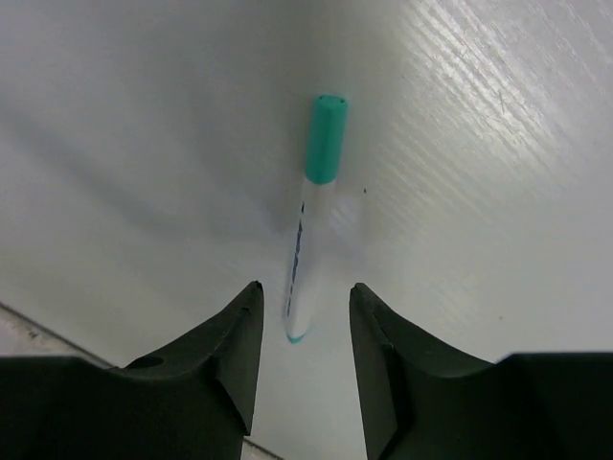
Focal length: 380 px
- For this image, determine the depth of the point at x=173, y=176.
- ~6.2 inches
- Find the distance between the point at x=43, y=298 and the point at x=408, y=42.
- ~9.0 inches
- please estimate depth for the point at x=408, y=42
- ~4.8 inches
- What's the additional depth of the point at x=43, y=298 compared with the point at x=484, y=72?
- ~3.5 inches
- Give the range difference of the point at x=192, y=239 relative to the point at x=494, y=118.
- ~1.7 inches
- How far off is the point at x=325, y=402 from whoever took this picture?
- ~9.3 inches
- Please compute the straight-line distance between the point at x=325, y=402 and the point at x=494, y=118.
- ~7.4 inches
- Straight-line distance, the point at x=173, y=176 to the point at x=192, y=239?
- ~1.2 inches
